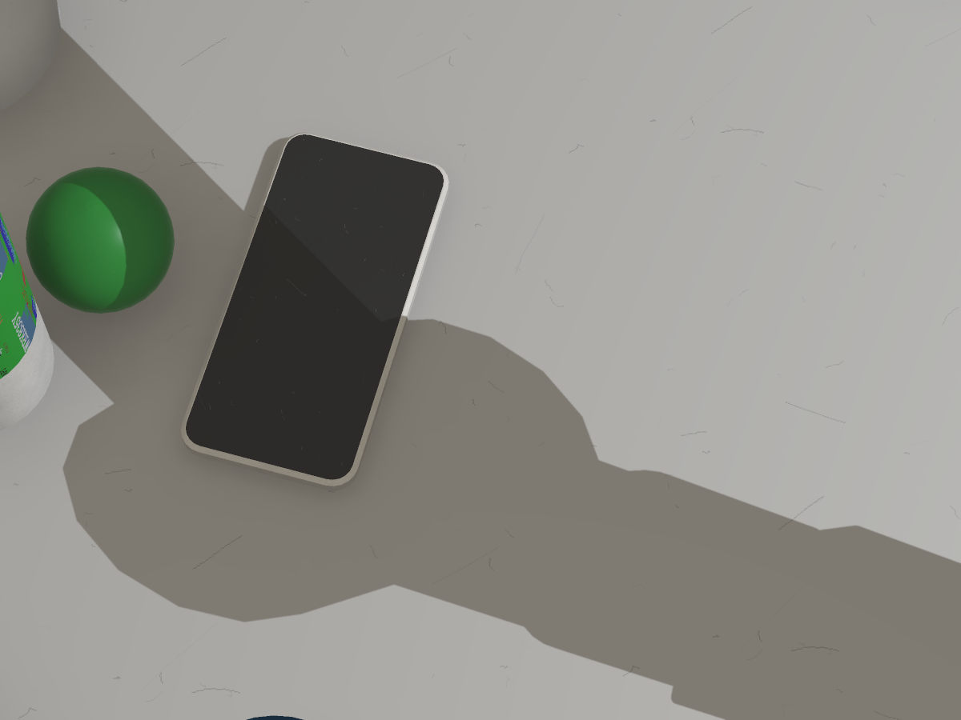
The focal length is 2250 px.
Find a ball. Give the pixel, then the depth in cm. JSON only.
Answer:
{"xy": [100, 240], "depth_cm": 84.4}

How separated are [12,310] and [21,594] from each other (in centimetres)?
11.0

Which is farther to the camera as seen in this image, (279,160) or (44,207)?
(279,160)

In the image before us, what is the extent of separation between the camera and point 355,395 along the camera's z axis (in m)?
0.868

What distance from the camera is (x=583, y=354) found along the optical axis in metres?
0.885

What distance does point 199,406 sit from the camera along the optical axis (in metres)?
0.866

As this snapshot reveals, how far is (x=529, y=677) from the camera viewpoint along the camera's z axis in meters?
0.831

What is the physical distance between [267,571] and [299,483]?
0.122 feet

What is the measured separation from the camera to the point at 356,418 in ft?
2.834

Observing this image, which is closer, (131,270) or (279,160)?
(131,270)

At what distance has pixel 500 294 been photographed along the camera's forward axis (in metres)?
0.895

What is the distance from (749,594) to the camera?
0.844 meters

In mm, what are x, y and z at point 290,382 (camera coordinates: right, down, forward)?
(-73, 9, 870)

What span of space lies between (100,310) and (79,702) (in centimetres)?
15.0

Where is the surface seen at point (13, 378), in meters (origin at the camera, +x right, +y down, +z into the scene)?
(-0.175, 0.007, 0.842)

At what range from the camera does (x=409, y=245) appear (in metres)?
0.895

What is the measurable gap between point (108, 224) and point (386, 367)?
120mm
